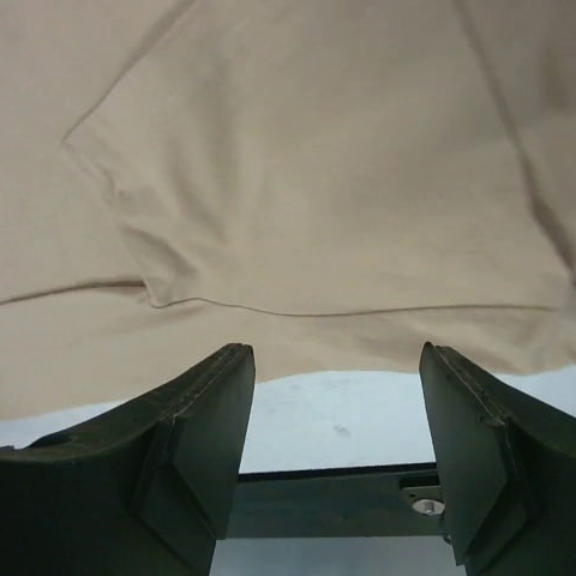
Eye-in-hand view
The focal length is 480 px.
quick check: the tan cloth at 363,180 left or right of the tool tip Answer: right
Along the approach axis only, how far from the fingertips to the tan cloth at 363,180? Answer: ~9.1 cm
